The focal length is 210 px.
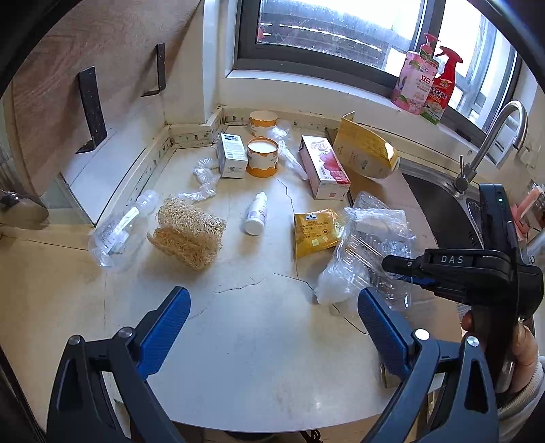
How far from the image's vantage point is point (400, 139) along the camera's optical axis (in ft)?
1.50

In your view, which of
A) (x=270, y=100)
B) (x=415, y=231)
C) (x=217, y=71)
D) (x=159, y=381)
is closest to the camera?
(x=159, y=381)

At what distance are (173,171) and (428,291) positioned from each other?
444mm

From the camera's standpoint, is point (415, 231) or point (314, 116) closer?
point (415, 231)

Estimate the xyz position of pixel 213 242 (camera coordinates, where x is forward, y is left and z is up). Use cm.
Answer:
(21.8, 6.2, -1.2)

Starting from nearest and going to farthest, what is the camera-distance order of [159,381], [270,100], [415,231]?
[159,381], [415,231], [270,100]

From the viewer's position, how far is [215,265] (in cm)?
23.5

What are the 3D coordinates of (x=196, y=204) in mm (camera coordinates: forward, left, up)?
(283, 106, 37)

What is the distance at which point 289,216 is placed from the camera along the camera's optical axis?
290 millimetres

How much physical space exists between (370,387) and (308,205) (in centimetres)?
25.9

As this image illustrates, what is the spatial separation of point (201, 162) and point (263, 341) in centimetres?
28.2

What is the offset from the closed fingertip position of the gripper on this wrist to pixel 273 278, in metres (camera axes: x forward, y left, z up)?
(0.103, -0.003, -0.018)

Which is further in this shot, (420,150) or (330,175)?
(420,150)

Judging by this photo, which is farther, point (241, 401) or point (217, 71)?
point (217, 71)

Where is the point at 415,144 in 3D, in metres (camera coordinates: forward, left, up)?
(0.460, -0.413, 0.248)

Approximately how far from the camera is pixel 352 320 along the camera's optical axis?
21.1 cm

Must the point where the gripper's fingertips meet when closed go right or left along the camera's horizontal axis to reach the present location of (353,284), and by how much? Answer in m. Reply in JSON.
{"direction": "right", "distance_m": 0.080}

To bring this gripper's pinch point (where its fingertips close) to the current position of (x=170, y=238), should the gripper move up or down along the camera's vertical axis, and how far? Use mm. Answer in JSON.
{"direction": "up", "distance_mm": 26}

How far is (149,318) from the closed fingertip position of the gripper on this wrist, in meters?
0.08

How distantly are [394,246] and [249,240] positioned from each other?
17.2cm

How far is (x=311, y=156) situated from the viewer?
1.058 feet

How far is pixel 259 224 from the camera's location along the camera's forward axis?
246mm

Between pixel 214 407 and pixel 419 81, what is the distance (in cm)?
74.1

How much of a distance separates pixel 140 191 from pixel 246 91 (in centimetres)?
31.2

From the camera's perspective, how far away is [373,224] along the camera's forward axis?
0.20m

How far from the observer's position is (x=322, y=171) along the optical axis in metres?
0.30

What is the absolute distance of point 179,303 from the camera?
96 mm
